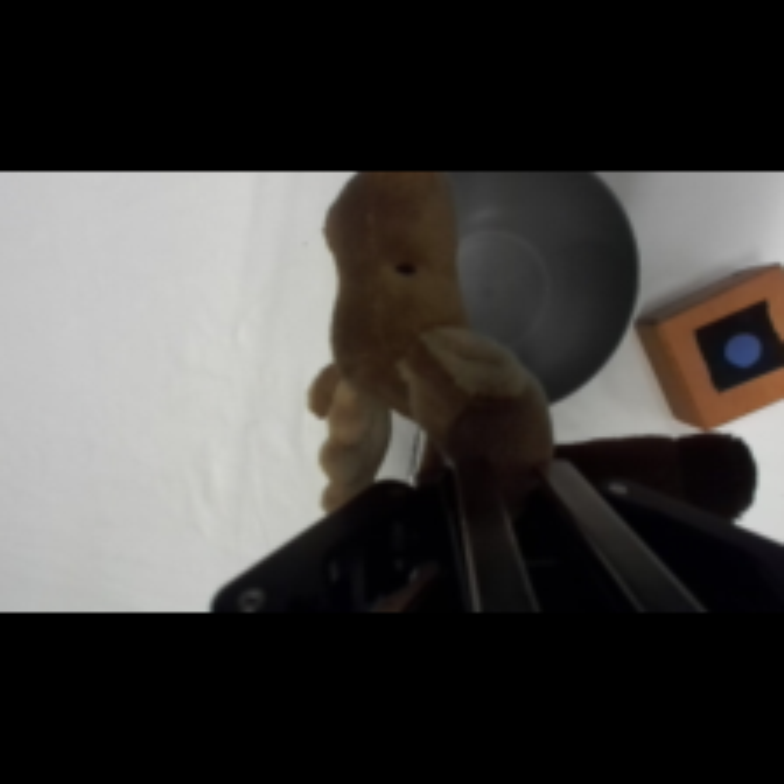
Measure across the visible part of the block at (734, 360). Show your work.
Physical size ~ 8.8 cm
Opposite edges: (706, 291), (754, 407)
Size in pixels = sqrt((754 - 706)**2 + (407 - 291)**2) = 126 px
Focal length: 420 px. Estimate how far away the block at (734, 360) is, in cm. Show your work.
Depth = focal length * physical size / size in pixels = 420 * 8.8 / 126 = 29.3 cm
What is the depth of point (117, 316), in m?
0.369
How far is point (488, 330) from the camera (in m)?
0.339
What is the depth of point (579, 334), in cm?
30.4
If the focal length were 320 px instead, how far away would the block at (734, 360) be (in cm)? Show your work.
Depth = focal length * physical size / size in pixels = 320 * 8.8 / 126 = 22.3 cm
